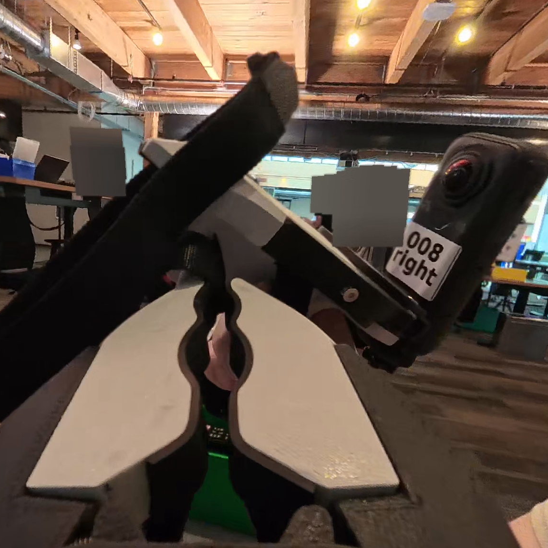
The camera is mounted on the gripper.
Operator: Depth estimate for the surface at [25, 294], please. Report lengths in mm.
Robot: 114 mm
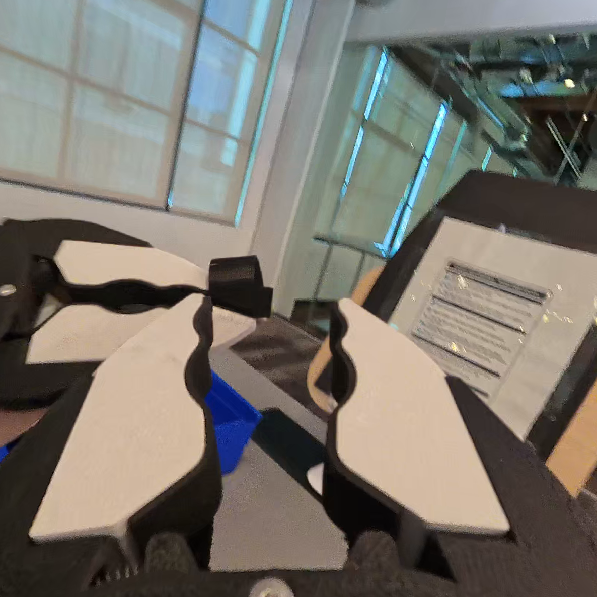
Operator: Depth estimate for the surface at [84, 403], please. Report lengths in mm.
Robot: 82 mm
